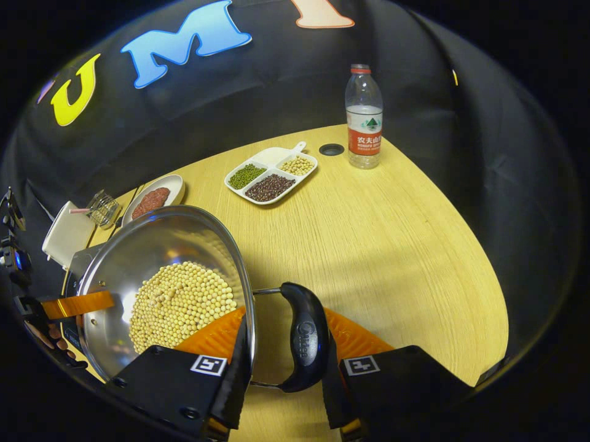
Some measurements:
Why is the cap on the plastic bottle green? The cap is actually red.
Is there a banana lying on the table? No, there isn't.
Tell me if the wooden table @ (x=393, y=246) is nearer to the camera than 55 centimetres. Yes
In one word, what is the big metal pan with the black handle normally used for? Cooking
